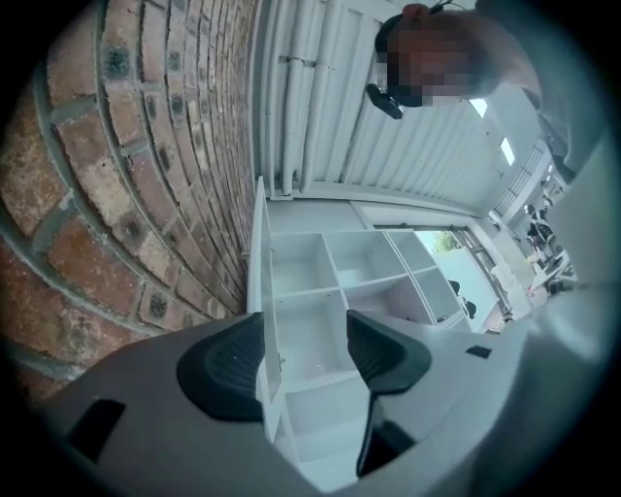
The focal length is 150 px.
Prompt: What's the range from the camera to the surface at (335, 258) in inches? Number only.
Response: 38.1

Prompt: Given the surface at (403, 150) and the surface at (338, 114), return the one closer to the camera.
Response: surface at (338, 114)

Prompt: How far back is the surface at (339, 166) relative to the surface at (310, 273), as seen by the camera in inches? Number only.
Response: 25.0

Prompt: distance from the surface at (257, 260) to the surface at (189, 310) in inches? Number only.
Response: 6.2

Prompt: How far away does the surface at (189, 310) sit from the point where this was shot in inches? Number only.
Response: 8.0

